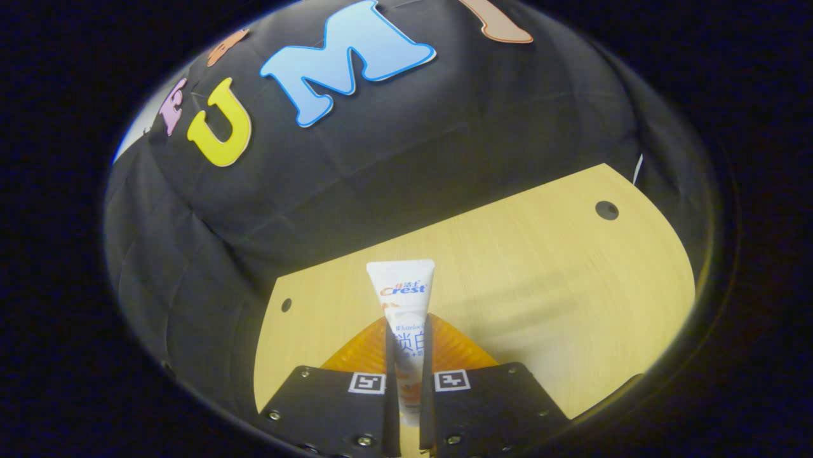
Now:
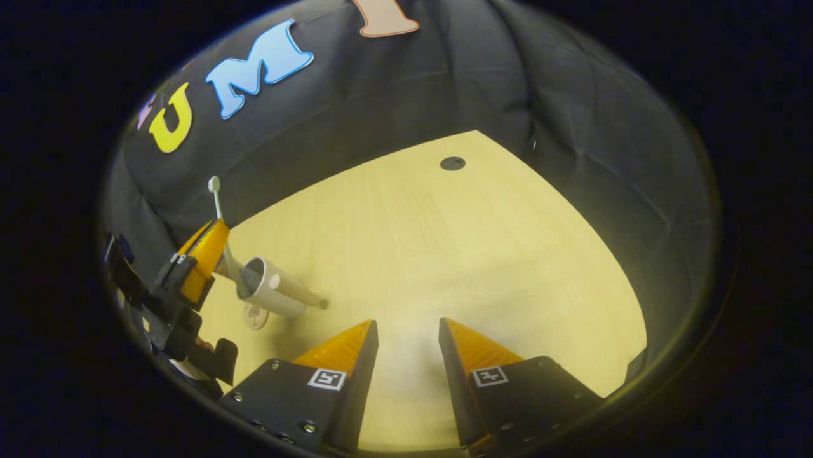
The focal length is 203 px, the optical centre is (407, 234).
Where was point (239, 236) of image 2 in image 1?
[337, 276]
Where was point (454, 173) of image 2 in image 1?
[612, 222]
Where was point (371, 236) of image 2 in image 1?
[557, 303]
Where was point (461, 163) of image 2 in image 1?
[614, 210]
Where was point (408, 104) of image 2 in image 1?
[545, 128]
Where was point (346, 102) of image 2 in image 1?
[484, 118]
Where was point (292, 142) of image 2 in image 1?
[413, 164]
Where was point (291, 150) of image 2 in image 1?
[411, 174]
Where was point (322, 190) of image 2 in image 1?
[463, 230]
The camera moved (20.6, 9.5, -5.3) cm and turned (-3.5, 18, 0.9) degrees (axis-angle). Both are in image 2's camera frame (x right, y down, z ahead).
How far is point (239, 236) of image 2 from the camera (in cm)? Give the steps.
In image 1: (337, 276)
Lens distortion: too large to triangulate
Depth by eye ≈ 48.5 cm
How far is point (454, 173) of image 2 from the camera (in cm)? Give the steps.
In image 1: (612, 222)
Lens distortion: too large to triangulate
Depth by eye ≈ 39.4 cm
